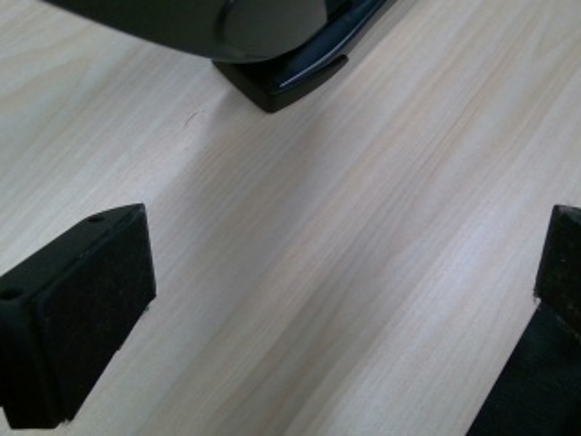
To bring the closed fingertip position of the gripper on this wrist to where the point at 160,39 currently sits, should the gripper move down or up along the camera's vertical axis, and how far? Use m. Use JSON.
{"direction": "up", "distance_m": 0.049}

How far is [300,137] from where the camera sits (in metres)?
0.188

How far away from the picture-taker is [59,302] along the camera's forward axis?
0.064 meters

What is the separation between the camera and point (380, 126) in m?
0.191

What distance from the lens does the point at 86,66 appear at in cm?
19.5

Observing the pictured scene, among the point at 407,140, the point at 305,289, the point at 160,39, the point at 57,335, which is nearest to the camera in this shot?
the point at 57,335

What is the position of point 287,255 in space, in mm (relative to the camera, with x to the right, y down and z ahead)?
(-1, 16, 173)

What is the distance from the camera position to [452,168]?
0.187 metres

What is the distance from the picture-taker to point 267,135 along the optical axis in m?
0.188

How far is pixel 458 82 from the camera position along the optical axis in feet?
0.654

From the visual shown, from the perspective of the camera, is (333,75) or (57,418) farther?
(333,75)

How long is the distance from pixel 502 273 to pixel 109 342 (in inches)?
6.38

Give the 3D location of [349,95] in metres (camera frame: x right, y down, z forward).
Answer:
(0.030, -0.061, 0.195)

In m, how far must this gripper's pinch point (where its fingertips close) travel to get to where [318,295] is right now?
0.066

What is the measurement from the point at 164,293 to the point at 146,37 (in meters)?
0.102

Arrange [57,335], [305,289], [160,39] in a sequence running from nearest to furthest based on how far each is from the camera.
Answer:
[57,335] → [160,39] → [305,289]

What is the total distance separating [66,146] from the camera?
18.3 cm

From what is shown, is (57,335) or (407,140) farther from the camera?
(407,140)

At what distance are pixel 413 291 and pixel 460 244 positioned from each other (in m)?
0.032

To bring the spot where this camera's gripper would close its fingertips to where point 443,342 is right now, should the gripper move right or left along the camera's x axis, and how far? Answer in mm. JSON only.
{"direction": "right", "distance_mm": 48}

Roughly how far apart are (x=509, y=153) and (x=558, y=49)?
0.075 meters

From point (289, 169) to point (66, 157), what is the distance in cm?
9.9

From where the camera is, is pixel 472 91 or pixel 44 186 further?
pixel 472 91

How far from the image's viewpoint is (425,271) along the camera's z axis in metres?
0.173

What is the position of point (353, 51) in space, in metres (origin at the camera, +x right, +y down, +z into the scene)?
(0.033, -0.086, 0.202)

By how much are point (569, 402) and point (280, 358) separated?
0.415 ft

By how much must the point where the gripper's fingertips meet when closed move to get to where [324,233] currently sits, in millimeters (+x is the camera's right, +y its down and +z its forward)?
(-2, 5, 65)
